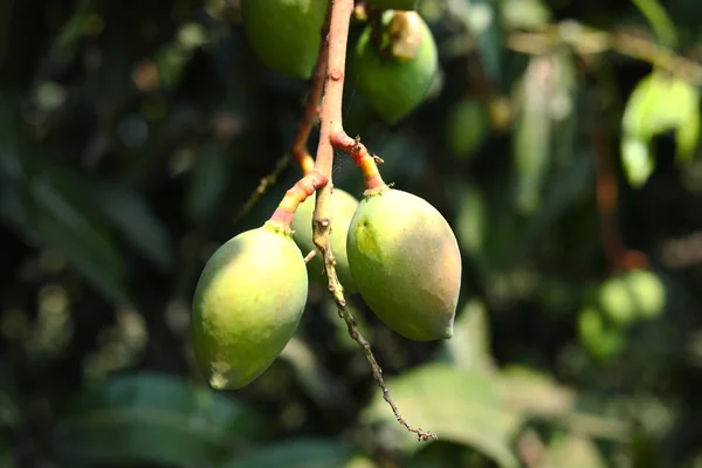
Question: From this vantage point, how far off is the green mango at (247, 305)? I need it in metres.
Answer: 0.622 metres or so.

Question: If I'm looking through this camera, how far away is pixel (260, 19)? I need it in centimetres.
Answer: Estimated at 70.3 centimetres.

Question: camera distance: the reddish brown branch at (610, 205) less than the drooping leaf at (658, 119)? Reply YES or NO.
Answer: NO

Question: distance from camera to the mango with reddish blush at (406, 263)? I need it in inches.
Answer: Around 24.9 inches.

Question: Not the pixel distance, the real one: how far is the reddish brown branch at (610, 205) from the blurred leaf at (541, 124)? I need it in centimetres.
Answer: 16.5 centimetres or so.

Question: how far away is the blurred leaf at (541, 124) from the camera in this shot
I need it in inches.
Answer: It's roughly 45.3 inches from the lens.

